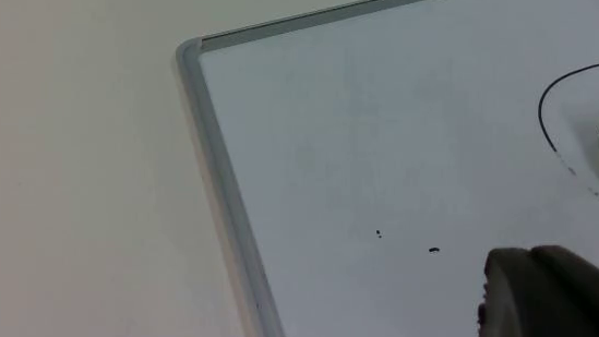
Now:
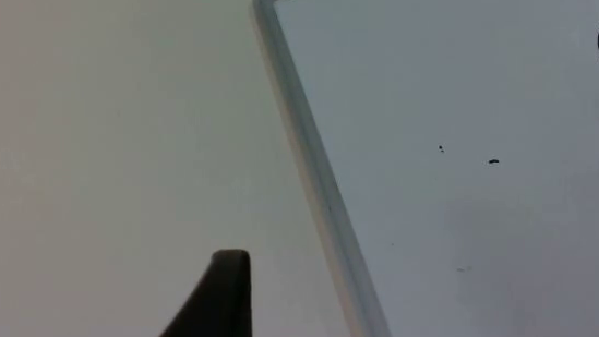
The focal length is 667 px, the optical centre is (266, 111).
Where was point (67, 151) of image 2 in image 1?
out of view
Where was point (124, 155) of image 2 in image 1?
[21, 237]
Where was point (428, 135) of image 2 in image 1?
[364, 218]
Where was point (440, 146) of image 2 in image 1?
[377, 231]
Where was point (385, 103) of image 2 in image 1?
[319, 178]
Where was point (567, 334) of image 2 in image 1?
out of view
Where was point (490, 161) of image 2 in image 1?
[430, 250]
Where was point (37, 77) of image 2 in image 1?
out of view
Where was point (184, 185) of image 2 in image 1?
[91, 277]
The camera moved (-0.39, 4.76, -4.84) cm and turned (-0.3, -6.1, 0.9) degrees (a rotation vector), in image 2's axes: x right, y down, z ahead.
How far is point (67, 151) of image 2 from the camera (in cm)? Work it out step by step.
Same point in image 1: out of view, so can't triangulate
Estimated depth ≈ 49.8 cm
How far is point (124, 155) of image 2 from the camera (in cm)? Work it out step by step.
Same point in image 1: (21, 237)
Lens distortion: small
Without the rotation = (21, 237) rotated by (0.3, 6.1, -0.9) degrees = (101, 233)
Parallax in y = 233 - 155 = 78 px
Pixels from centre = 233 - 111 = 122 px
Depth = (focal length * move down - pixels from centre * move ahead) / parallax = (667 * 4.76 - 122 * (-4.84)) / 78 = (3174.92 - (-590.48)) / 78 = 3765.4 / 78 = 48.3 cm
